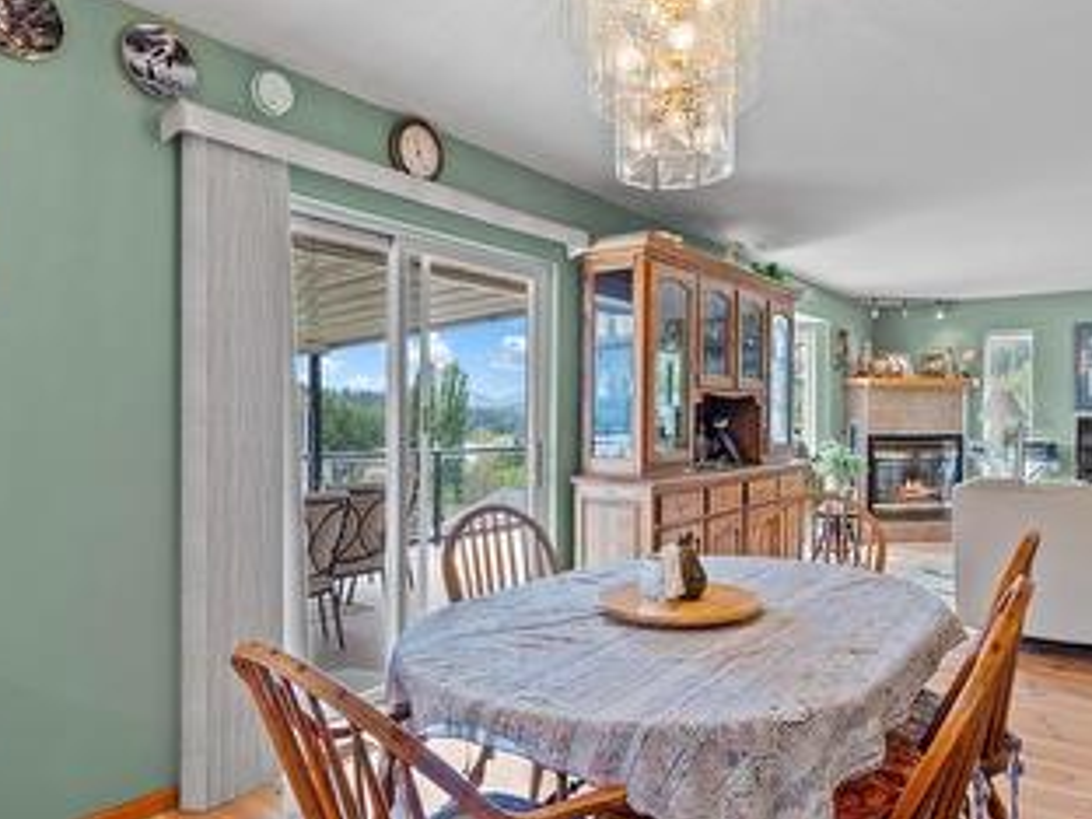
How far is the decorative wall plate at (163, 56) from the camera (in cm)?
241.0
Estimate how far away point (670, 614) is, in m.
1.821
